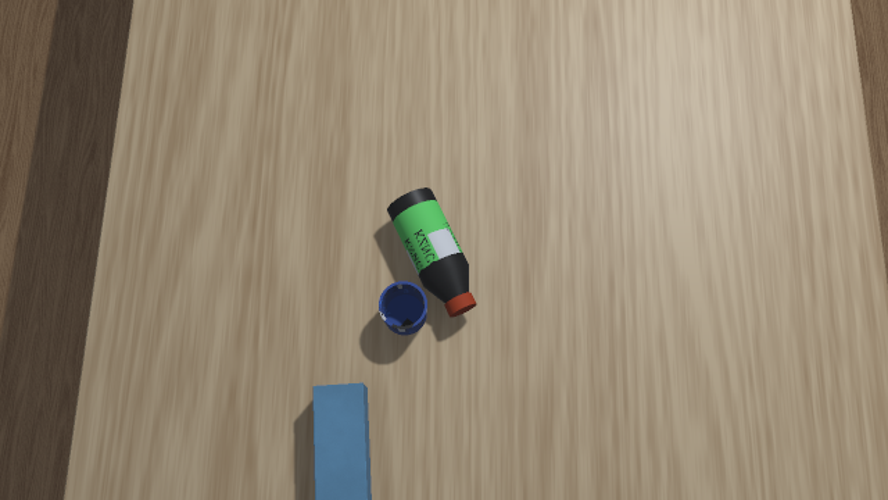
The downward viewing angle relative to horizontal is 74 deg.
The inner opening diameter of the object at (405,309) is 4.2 cm.
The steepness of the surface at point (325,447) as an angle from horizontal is 0 deg.
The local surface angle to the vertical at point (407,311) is 90 deg.
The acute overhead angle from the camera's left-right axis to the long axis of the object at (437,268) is 65 deg.
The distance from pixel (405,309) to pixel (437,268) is 6.5 cm.
